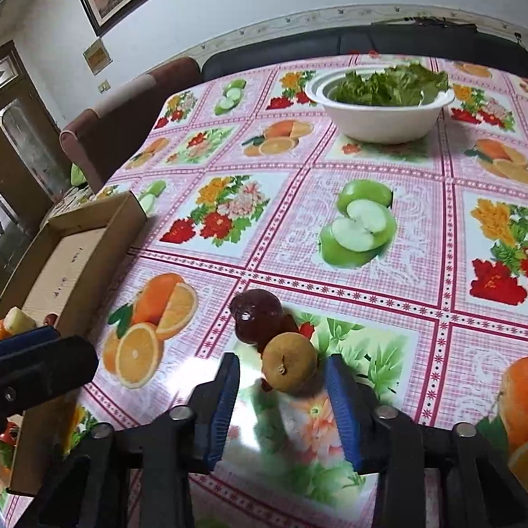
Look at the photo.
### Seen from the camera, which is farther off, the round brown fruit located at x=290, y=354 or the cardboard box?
The cardboard box.

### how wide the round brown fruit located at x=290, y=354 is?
Approx. 1.0 in.

